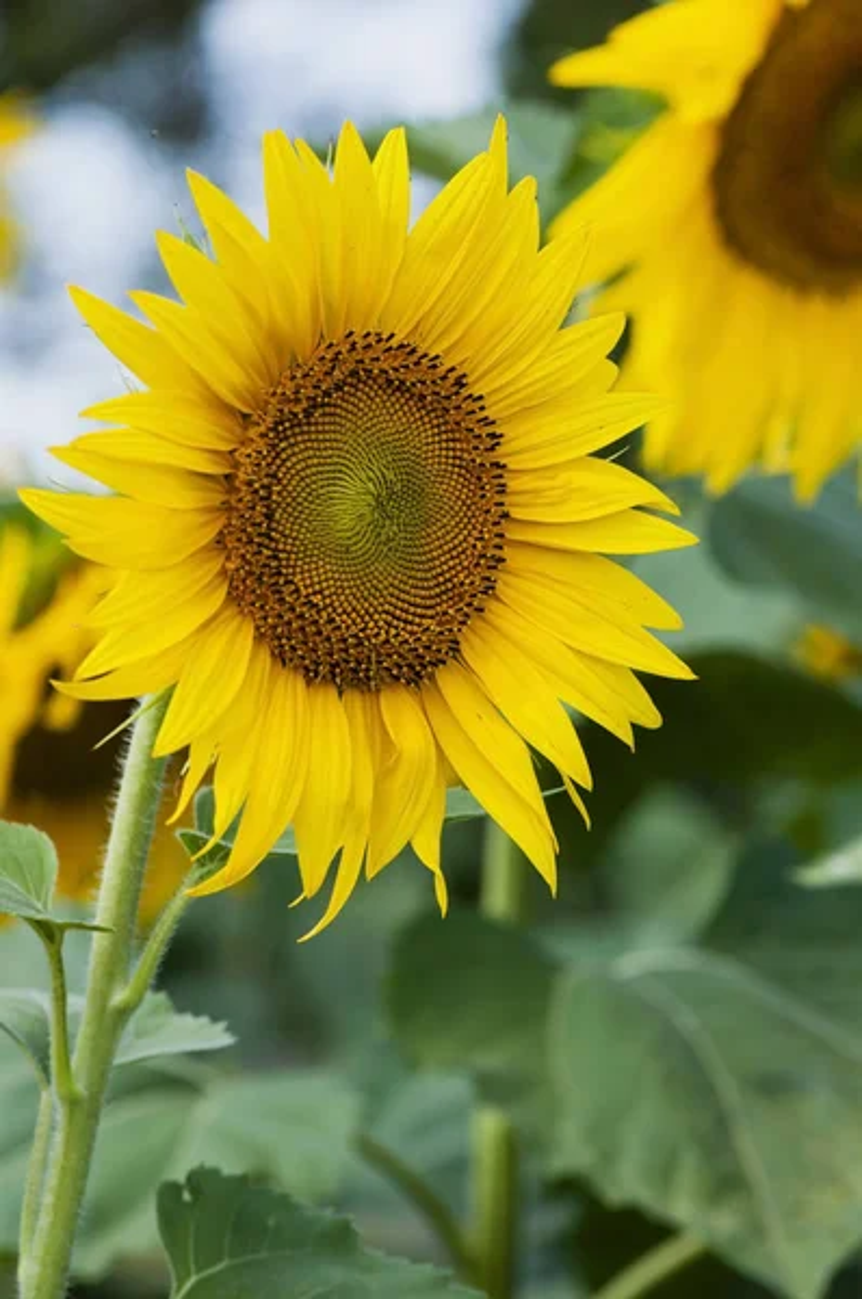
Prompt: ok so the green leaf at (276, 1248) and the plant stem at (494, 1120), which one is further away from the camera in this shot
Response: plant stem

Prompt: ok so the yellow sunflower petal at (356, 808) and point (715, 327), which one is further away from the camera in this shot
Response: point (715, 327)

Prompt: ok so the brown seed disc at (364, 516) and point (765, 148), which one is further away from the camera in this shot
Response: point (765, 148)

